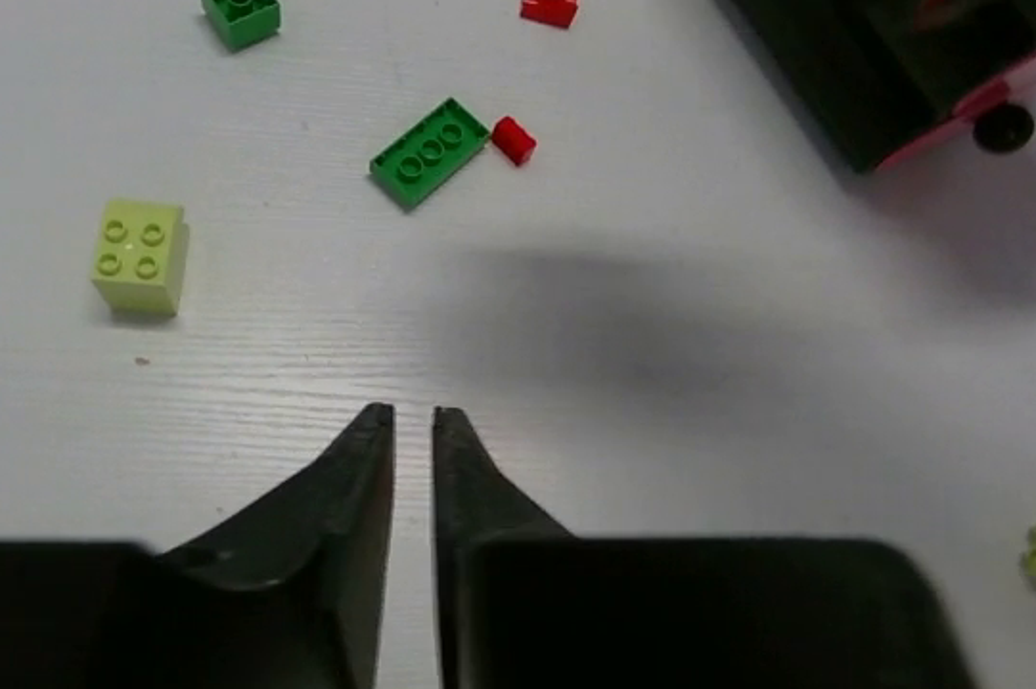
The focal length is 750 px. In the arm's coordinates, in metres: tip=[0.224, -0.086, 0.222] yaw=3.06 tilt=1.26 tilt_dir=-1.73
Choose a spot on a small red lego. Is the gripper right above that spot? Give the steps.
Small red lego: at (512, 138)
Spot straight below the gripper: (334, 538)
Gap right in the image ≈ 0.085 m
Gap up in the image ≈ 0.214 m
Image right, in the arm's axes = (cos(yaw), sin(yaw)) = (cos(3.06), sin(3.06)) = (-0.997, 0.082)
Image up, in the arm's axes = (-sin(yaw), cos(yaw)) = (-0.082, -0.997)
Move = gap right × image right + gap up × image up = 0.085 × (-0.997, 0.082) + 0.214 × (-0.082, -0.997) = (-0.102, -0.206) m
Target = tip + move = (0.224, -0.086) + (-0.102, -0.206) = (0.122, -0.292) m
Length of the move = √((-0.102)² + (-0.206)²) = 0.230 m
Lined up (within 0.02 m)? 0.230 ≥ 0.02, so no
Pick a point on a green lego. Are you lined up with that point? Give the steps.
Green lego: at (422, 159)
Spot straight below the gripper: (334, 538)
Gap right in the image ≈ 0.036 m
Gap up in the image ≈ 0.199 m
Image right, in the arm's axes = (cos(yaw), sin(yaw)) = (cos(3.06), sin(3.06)) = (-0.997, 0.082)
Image up, in the arm's axes = (-sin(yaw), cos(yaw)) = (-0.082, -0.997)
Move = gap right × image right + gap up × image up = 0.036 × (-0.997, 0.082) + 0.199 × (-0.082, -0.997) = (-0.052, -0.195) m
Target = tip + move = (0.224, -0.086) + (-0.052, -0.195) = (0.172, -0.281) m
Length of the move = √((-0.052)² + (-0.195)²) = 0.202 m
Lined up (within 0.02 m)? 0.202 ≥ 0.02, so no
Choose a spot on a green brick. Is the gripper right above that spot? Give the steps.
Green brick: at (238, 4)
Spot straight below the gripper: (334, 538)
Gap right in the image ≈ -0.068 m
Gap up in the image ≈ 0.274 m
Image right, in the arm's axes = (cos(yaw), sin(yaw)) = (cos(3.06), sin(3.06)) = (-0.997, 0.082)
Image up, in the arm's axes = (-sin(yaw), cos(yaw)) = (-0.082, -0.997)
Move = gap right × image right + gap up × image up = -0.068 × (-0.997, 0.082) + 0.274 × (-0.082, -0.997) = (0.045, -0.279) m
Target = tip + move = (0.224, -0.086) + (0.045, -0.279) = (0.269, -0.365) m
Length of the move = √(0.045² + (-0.279)²) = 0.283 m
Lined up (within 0.02 m)? 0.283 ≥ 0.02, so no
